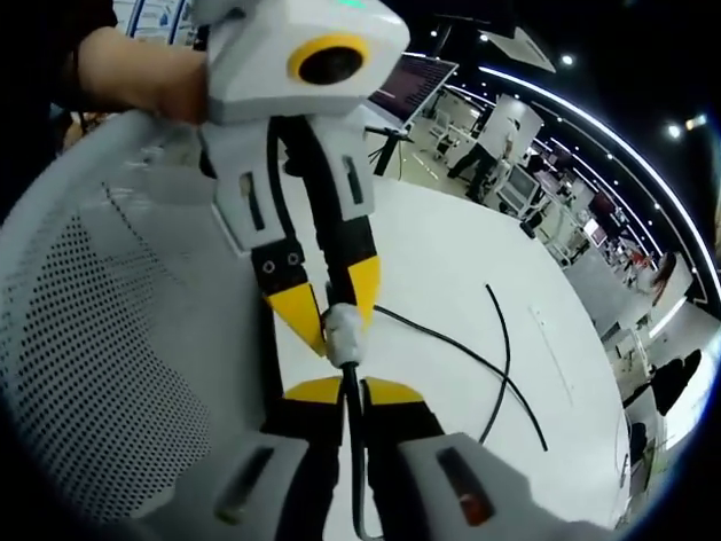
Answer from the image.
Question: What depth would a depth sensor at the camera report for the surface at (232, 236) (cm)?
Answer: 9.1 cm.

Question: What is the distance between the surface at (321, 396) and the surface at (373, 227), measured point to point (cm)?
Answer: 39.1 cm.

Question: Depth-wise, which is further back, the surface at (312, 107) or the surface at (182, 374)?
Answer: The surface at (182, 374).

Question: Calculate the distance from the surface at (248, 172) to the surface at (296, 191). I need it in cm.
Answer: 37.8 cm.

